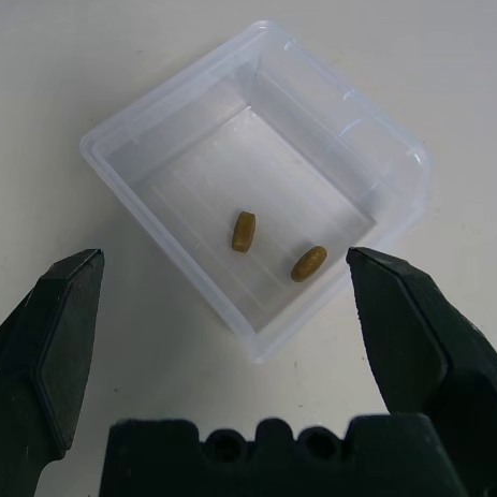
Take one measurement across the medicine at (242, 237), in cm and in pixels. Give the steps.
True span: about 1.8 cm
Edge pixels: (240, 251), (247, 213)
Apparent span = sqrt((247 - 240)^2 + (251 - 213)^2) = 39 px
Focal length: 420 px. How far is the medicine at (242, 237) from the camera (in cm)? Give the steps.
Depth = focal length * true span / apparent span = 420 * 1.8 / 39 = 19.4 cm
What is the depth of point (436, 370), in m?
0.08
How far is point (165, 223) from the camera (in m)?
0.20
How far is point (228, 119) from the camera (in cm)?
22.2
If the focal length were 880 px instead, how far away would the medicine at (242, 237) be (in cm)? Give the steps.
Depth = focal length * true span / apparent span = 880 * 1.8 / 39 = 40.6 cm
